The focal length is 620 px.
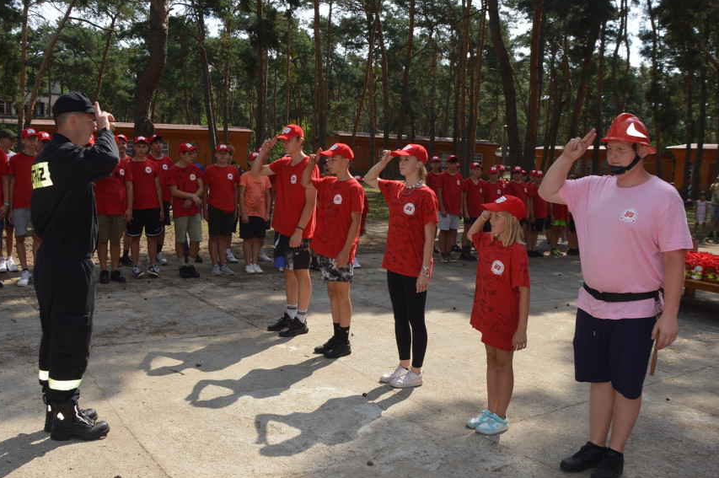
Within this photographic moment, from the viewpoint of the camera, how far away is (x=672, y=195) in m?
3.56

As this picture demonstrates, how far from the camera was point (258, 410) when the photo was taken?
4.63 metres

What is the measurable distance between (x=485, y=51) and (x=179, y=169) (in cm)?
2982

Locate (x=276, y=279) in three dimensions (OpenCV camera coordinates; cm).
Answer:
(-133, 65, 996)

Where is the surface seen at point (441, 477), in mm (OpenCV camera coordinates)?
(490, 1435, 3745)

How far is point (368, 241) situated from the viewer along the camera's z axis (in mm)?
15068

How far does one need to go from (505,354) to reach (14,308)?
5.77m

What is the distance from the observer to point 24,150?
27.4 ft

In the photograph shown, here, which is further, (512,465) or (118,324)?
(118,324)

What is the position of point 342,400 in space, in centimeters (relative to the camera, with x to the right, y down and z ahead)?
(-14, 129, 494)

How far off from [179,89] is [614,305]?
1818 inches

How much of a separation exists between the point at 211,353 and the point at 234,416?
1.56 metres

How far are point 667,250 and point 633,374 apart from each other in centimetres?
75

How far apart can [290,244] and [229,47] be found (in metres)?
32.2

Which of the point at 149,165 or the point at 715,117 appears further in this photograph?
the point at 715,117

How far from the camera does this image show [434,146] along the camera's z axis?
49.0 m

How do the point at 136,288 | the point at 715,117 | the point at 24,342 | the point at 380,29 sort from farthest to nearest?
the point at 715,117 → the point at 380,29 → the point at 136,288 → the point at 24,342

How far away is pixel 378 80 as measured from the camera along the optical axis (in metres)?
44.9

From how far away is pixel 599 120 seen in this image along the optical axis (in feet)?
94.0

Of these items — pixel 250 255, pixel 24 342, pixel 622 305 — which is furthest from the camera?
pixel 250 255

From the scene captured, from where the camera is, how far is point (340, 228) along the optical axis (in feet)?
19.9

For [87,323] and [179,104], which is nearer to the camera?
[87,323]

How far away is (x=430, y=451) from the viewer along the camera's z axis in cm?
409
